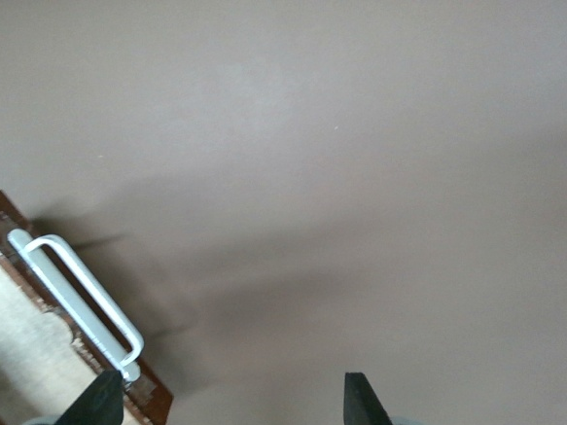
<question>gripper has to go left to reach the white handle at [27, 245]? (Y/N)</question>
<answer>Y</answer>
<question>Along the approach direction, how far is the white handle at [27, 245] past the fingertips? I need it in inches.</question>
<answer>9.2</answer>
